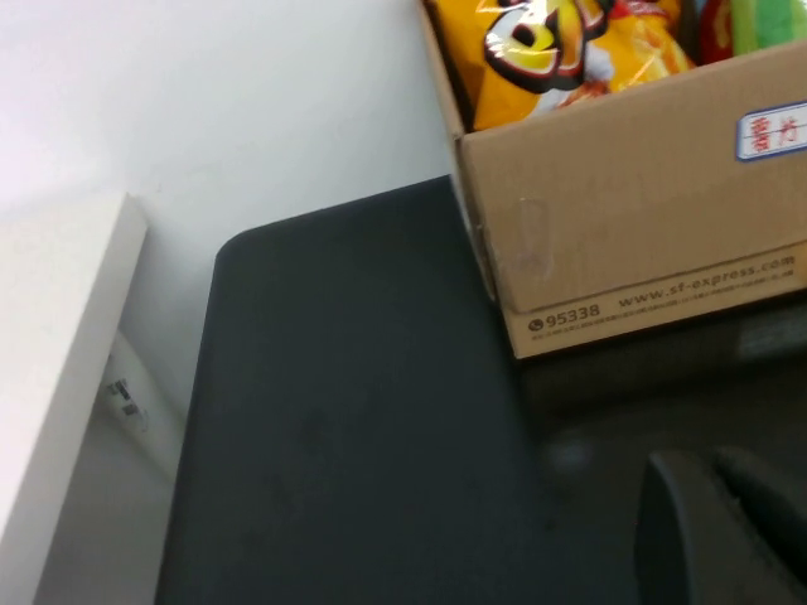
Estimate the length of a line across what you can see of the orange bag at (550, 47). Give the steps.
True span ≈ 13.3 cm
Edge pixels: (457, 65), (674, 25)
Span in pixels = sqrt((674 - 457)^2 + (65 - 25)^2) = 221 px
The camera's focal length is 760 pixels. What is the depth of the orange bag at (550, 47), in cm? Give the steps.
Distance from the camera = focal length * true span / span in pixels = 760 * 13.3 / 221 = 45.7 cm
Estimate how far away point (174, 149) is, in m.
0.62
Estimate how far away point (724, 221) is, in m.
0.40
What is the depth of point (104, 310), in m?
0.55
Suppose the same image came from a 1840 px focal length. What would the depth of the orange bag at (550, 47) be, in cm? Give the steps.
Distance from the camera = focal length * true span / span in pixels = 1840 * 13.3 / 221 = 110.7 cm
